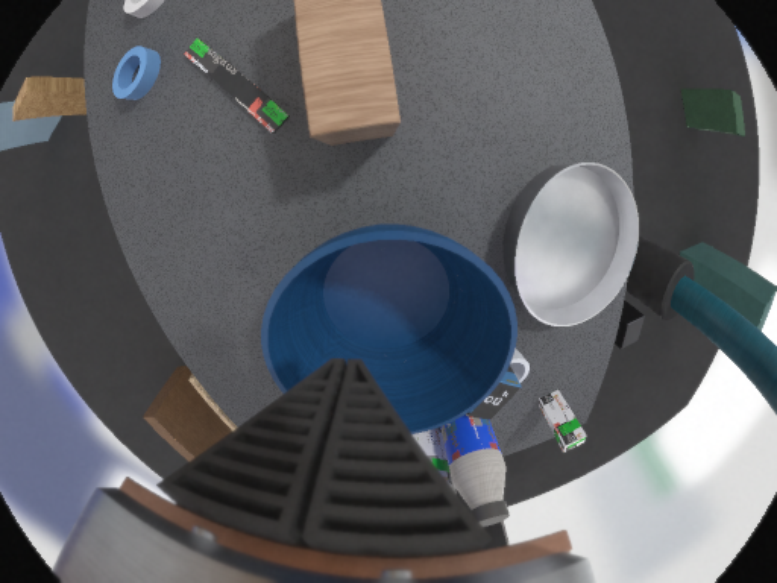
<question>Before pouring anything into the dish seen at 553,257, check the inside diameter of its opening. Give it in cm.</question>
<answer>13.9 cm</answer>
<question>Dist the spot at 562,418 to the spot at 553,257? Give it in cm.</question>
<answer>19.8 cm</answer>
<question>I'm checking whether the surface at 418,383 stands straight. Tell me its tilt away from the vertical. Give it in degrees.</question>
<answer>15°</answer>
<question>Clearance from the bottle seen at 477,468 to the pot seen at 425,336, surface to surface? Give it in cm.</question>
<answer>4.7 cm</answer>
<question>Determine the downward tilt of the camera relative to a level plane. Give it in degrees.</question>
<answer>63°</answer>
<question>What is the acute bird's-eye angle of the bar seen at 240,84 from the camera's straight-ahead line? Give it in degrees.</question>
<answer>38°</answer>
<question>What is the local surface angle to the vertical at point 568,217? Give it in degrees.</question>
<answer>90°</answer>
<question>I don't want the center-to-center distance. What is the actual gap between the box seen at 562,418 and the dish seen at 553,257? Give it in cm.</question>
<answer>13.0 cm</answer>
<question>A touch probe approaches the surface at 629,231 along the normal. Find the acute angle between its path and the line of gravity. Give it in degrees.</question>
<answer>84°</answer>
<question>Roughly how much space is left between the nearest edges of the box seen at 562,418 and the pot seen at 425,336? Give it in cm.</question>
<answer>17.4 cm</answer>
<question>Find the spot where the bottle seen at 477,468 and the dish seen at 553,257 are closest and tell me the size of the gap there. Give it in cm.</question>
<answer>9.8 cm</answer>
